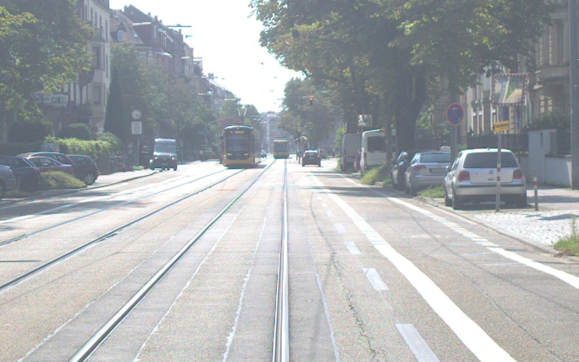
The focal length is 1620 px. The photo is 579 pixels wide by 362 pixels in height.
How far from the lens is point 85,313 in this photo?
1496 cm

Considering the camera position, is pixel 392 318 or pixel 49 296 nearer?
pixel 392 318

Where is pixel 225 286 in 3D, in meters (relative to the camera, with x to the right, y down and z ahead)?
(-0.70, 1.14, 17.68)

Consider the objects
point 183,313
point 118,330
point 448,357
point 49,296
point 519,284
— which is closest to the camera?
point 448,357

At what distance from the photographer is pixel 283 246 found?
23.9 metres

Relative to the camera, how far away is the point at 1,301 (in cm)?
1618

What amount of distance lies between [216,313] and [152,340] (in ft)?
6.27

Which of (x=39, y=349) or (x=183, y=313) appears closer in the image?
(x=39, y=349)

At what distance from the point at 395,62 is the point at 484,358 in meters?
55.0

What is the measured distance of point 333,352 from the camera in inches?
479

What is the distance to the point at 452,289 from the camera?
17112 millimetres

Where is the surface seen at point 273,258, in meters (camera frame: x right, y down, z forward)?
(-0.21, 1.03, 21.74)

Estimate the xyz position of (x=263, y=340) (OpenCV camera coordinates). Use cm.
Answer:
(-21, 126, 1291)

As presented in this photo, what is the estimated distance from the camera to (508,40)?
57193 millimetres

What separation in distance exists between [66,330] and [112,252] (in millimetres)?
9282

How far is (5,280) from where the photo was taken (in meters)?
18.6

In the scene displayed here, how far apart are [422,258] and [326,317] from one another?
7.63 m

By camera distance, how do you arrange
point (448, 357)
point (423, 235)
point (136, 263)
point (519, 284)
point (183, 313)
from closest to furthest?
1. point (448, 357)
2. point (183, 313)
3. point (519, 284)
4. point (136, 263)
5. point (423, 235)

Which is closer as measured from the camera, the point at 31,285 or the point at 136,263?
the point at 31,285

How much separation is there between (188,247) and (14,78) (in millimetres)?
42601

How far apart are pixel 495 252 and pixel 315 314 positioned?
9.29 meters

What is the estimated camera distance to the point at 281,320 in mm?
14275

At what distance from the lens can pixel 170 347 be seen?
12400 millimetres
